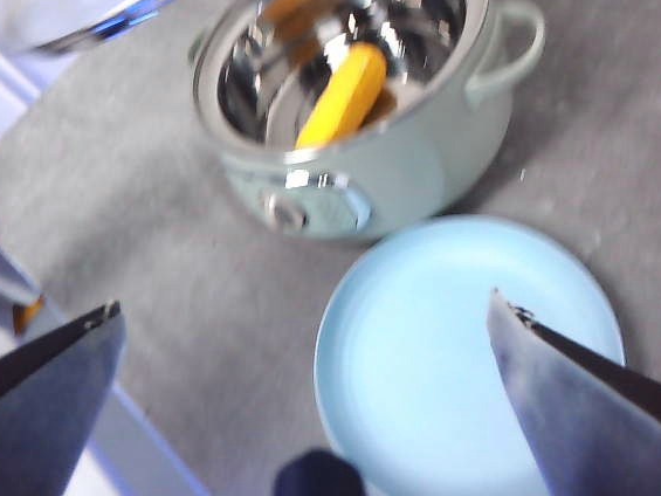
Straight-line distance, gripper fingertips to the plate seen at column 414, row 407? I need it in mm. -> 262 mm
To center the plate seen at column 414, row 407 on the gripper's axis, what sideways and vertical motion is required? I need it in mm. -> 71 mm right; 182 mm down
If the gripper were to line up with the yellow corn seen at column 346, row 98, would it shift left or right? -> Right
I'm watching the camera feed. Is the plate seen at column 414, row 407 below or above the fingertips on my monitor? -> Below
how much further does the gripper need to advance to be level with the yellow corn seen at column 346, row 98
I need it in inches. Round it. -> 13 in
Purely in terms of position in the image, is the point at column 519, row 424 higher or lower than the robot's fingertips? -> Lower
